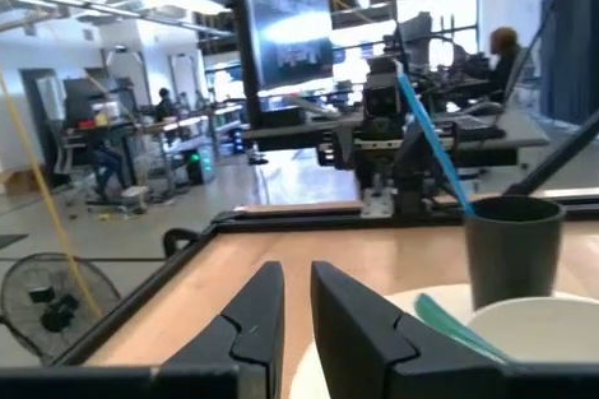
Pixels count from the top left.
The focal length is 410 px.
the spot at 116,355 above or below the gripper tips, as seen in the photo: below
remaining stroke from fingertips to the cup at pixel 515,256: 20.5 centimetres
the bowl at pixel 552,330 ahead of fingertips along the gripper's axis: 16.5 centimetres
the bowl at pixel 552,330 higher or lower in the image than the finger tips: lower
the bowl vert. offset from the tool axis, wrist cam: down: 14.3 centimetres
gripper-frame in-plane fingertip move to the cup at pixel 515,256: right: 20.3 centimetres and down: 10.0 centimetres
